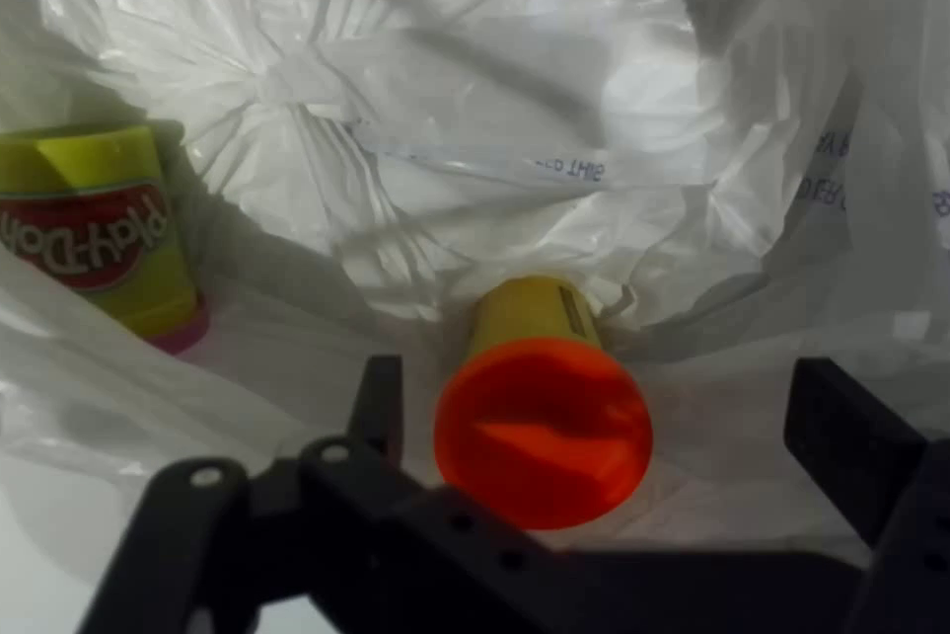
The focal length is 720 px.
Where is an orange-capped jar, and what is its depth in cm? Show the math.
Pixel: (542, 428)
Edges: (457, 370), (651, 450)
Span in pixels = √((651 - 457)² + (450 - 370)²) = 210 px
Real span ≈ 4.7 cm
Depth = focal length · real span / span in pixels = 720 · 4.7 / 210 = 16.1 cm
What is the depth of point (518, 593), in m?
0.079
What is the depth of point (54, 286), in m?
0.142
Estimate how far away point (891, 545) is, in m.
0.088
